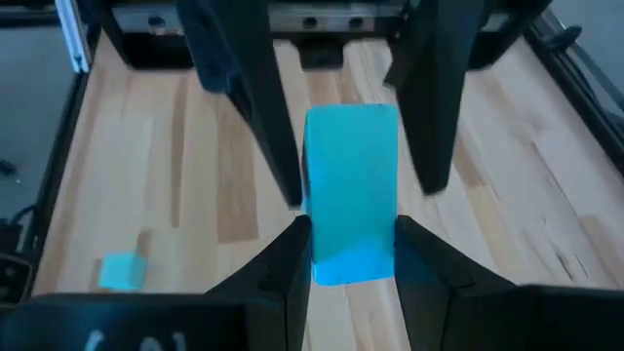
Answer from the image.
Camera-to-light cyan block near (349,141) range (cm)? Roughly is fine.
9

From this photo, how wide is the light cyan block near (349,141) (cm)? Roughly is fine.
3

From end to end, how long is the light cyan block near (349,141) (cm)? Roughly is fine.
6

